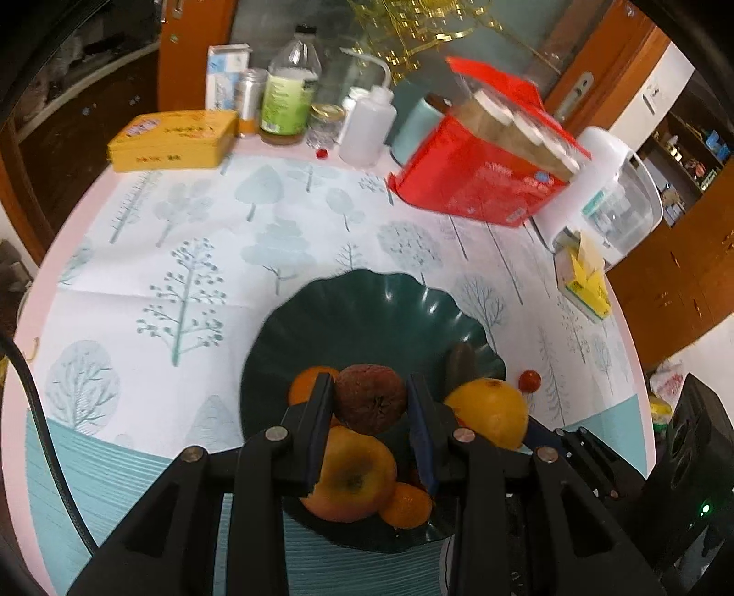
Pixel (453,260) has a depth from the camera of 35.3 centimetres.
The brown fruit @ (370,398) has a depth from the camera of 10.4 centimetres.
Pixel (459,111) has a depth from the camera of 24.7 centimetres.
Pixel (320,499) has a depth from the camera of 13.3 centimetres.
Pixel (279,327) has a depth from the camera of 21.0 centimetres.
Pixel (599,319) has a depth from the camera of 42.2 centimetres.
